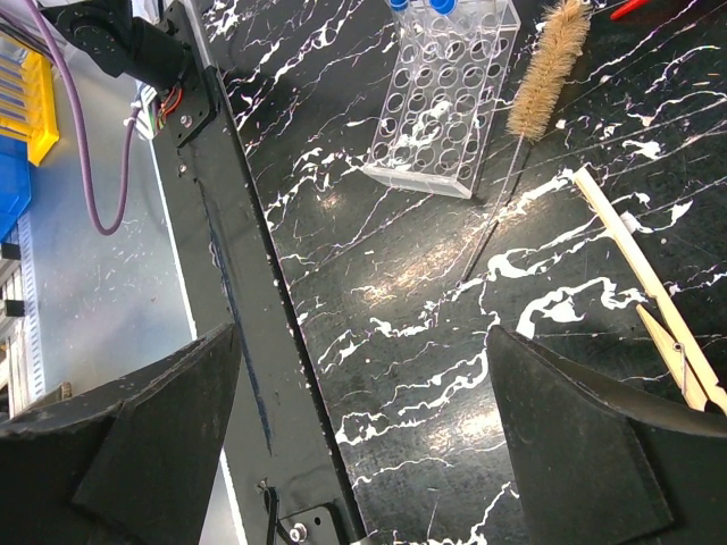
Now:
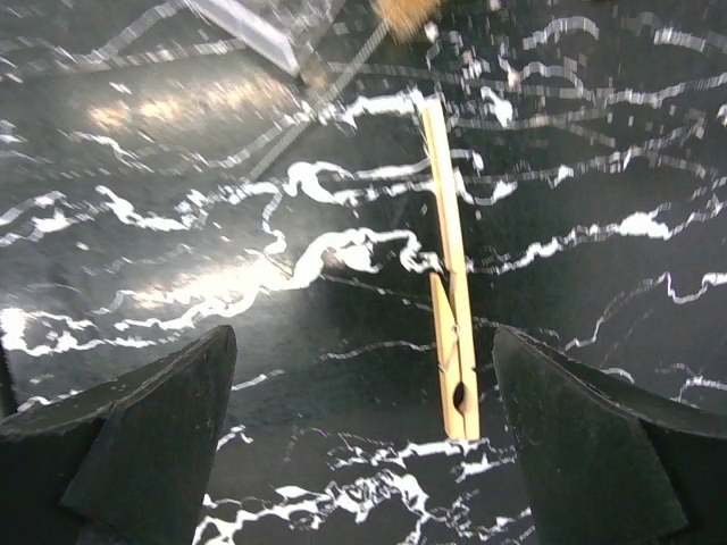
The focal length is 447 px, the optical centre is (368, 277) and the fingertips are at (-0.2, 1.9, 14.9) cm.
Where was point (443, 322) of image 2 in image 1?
[663, 345]
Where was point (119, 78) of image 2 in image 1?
[367, 247]
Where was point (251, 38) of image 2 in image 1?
[435, 188]
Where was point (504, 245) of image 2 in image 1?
[706, 258]
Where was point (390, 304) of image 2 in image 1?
[607, 345]
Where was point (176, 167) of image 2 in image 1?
[411, 289]
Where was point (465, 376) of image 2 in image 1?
[711, 393]
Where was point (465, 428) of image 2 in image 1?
out of view
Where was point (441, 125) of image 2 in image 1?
[592, 184]
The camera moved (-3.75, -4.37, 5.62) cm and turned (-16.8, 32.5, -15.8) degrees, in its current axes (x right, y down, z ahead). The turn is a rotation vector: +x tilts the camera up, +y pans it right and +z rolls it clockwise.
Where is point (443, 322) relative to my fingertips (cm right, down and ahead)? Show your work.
Match in image 1: (663, 345)
Lens distortion: small
Without the rotation = (663, 345) rotated by (16.8, -32.5, 15.8) degrees = (368, 244)
Shift in y = 244 - 322 = -78 px
Pixels from centre = 244 - 277 = -33 px
Depth = (focal length × move down - pixels from centre × move ahead) / shift = (447 × (-4.37) - (-33) × 5.62) / (-78) = (-1953.39 - (-185.46)) / (-78) = -1767.93 / (-78) = 22.7 cm
Right of the camera = (x - centre x) × depth / focal length = (443 - 368) × 22.7 / 447 = 3.8 cm
Down from the camera = (y - centre y) × depth / focal length = (322 - 277) × 22.7 / 447 = 2.3 cm
Offset = (right, down, depth) - fingertips = (3.8, 2.3, 22.7) - (-0.2, 1.9, 14.9) = (4.0, 0.4, 7.8) cm
Between the fingers? no
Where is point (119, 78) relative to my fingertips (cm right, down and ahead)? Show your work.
Match in image 1: (367, 247)
Lens distortion: small, but the shift is too small to rely on once the turn is undone
Estimated depth ≈ 23.0 cm
Right of the camera ≈ -13.0 cm
Down from the camera ≈ -10.4 cm
Offset = (right, down, depth) - fingertips = (-13.0, -10.4, 23.0) - (-0.2, 1.9, 14.9) = (-12.8, -12.3, 8.1) cm
Between the fingers? no
